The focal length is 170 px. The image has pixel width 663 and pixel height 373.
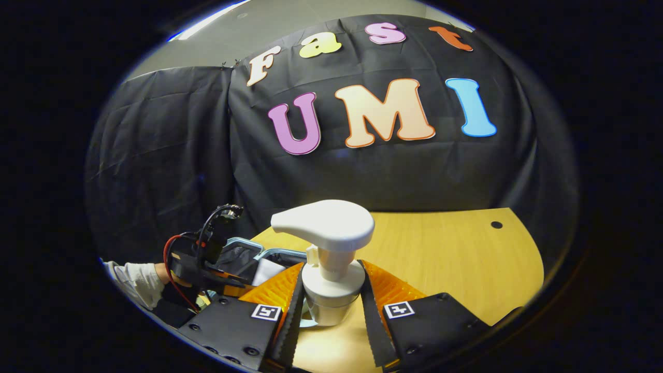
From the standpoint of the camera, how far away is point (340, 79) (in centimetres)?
61.6

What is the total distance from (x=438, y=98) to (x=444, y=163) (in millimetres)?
325

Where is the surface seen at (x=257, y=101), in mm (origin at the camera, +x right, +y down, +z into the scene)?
(-462, -626, 812)

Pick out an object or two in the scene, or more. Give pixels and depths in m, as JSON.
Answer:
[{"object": "suitcase", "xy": [259, 254], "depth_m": 0.445}, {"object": "white pump bottle", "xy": [328, 259], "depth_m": 0.090}]

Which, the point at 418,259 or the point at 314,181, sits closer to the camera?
the point at 418,259

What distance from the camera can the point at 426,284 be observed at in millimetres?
312

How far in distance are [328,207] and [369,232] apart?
0.028 meters

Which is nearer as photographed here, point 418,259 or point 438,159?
point 418,259

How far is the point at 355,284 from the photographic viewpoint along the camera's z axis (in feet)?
0.330

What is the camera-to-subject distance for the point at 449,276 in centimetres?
30.4

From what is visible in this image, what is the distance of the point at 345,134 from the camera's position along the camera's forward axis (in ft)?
2.264

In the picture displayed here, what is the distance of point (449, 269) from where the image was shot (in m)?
0.329

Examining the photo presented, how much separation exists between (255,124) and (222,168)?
381 mm

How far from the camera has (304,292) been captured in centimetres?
10.5

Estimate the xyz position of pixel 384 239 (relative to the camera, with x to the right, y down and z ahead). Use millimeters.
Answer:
(187, 200, 553)

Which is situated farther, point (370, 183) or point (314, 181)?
point (314, 181)

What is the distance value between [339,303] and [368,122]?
69.8cm

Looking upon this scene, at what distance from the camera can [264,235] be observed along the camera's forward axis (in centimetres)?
69.2
